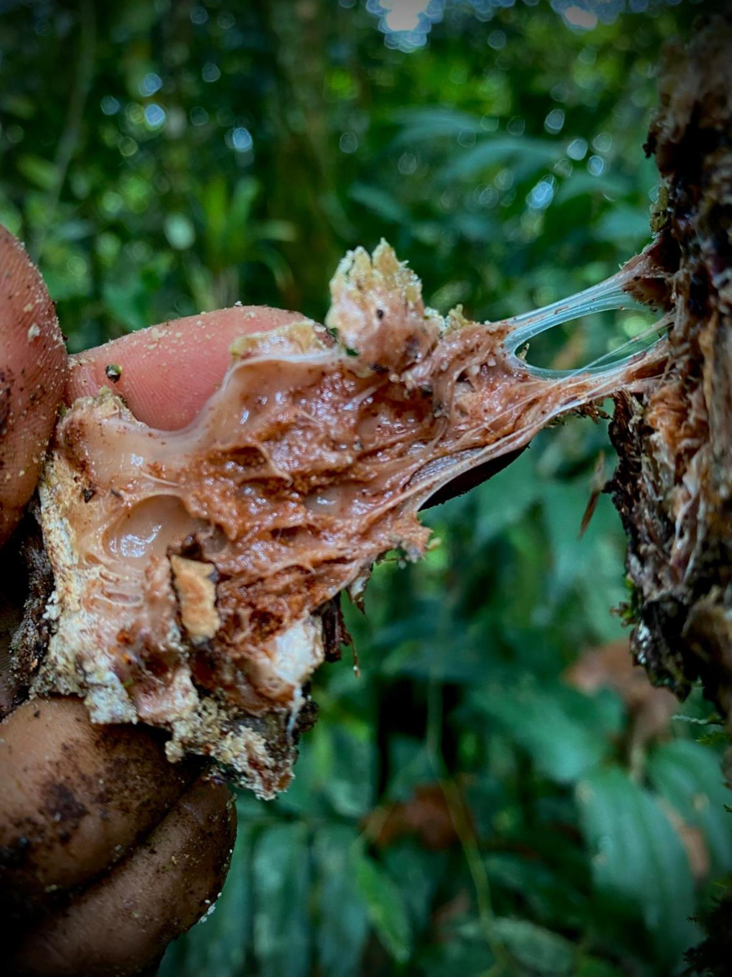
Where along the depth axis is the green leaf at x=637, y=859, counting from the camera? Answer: I'd estimate 49.4 centimetres.
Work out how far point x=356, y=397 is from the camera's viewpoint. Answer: 33.8 centimetres or so.
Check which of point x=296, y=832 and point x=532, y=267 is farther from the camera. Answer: Point x=532, y=267, it's more distant.
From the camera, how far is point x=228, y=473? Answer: I'd say 33.9 centimetres.
